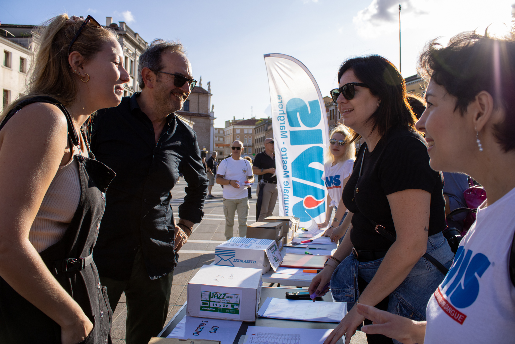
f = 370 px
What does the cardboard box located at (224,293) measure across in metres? 0.25 m.
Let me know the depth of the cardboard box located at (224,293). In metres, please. 1.22 m.
